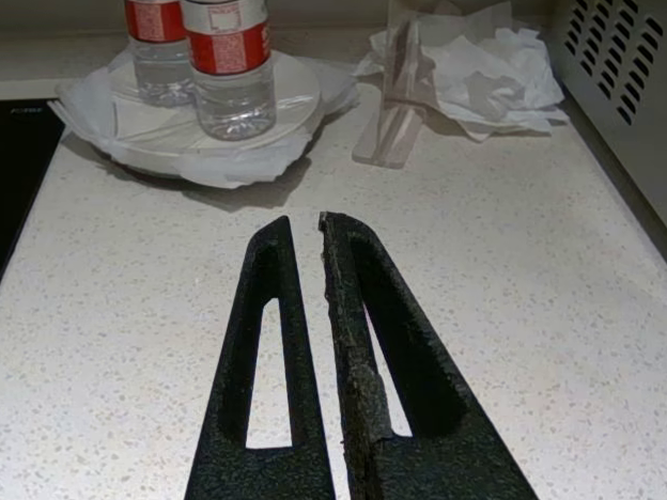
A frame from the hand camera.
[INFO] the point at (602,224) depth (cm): 54.1
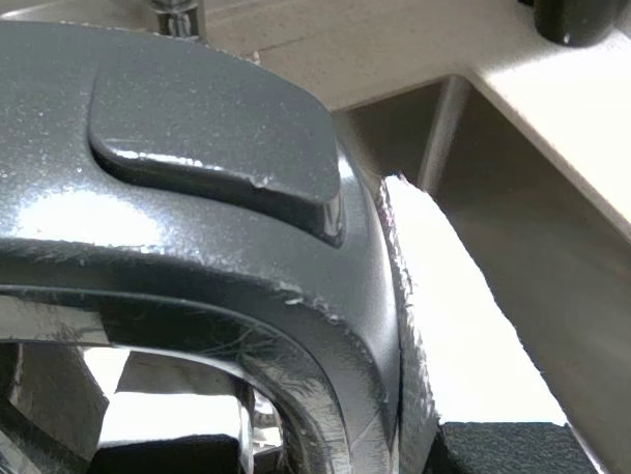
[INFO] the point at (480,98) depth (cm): 63.0
